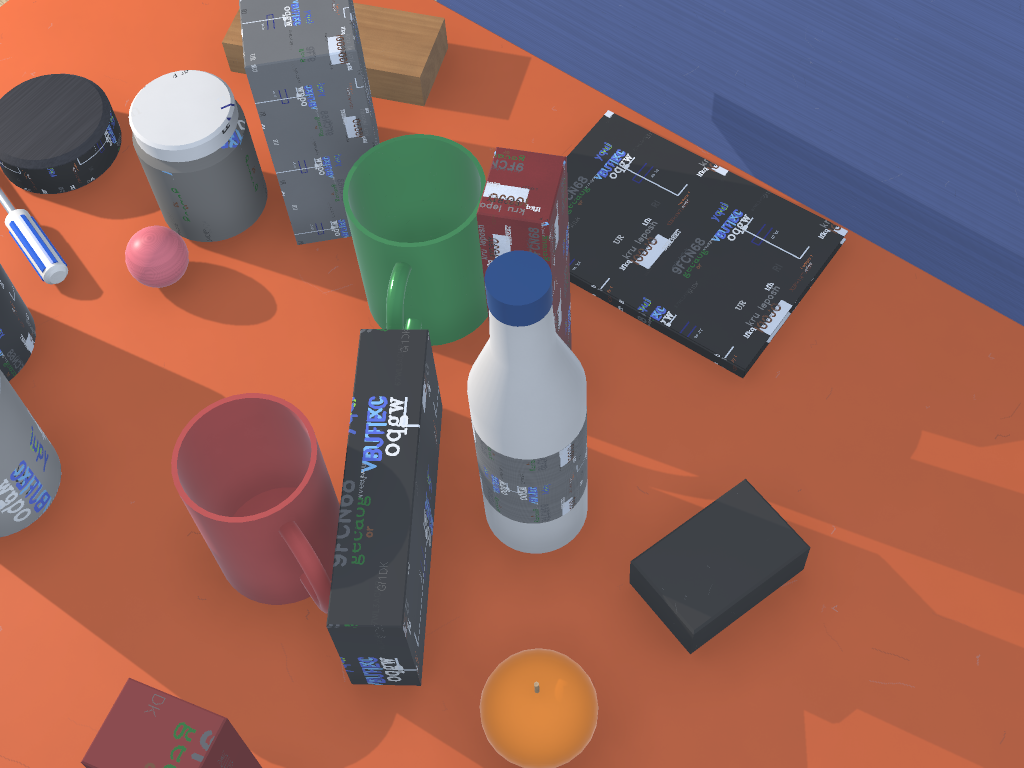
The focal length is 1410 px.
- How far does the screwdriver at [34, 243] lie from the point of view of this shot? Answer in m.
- Looks like 0.923m.
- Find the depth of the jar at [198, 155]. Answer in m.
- Roughly 0.865m.
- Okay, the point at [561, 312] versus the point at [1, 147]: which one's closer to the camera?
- Closer: the point at [561, 312]
